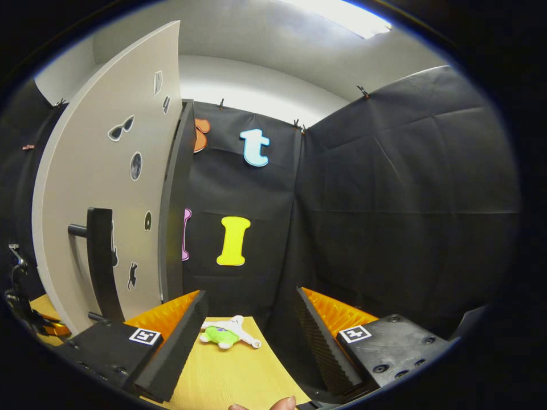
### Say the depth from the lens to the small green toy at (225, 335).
approx. 462 millimetres

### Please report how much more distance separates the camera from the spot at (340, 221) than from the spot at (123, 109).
approx. 648 millimetres

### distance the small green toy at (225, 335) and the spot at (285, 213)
approx. 786 millimetres

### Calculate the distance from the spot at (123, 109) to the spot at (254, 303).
approx. 1192 millimetres

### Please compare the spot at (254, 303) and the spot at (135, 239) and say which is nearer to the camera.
the spot at (135, 239)

